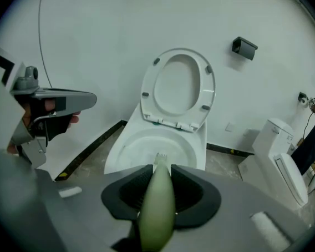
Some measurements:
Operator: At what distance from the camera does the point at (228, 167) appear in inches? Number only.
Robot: 25.8
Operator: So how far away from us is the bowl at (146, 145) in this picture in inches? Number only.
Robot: 17.1
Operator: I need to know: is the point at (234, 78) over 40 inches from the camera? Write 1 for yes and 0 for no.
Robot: 0
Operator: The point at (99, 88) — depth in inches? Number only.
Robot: 24.5
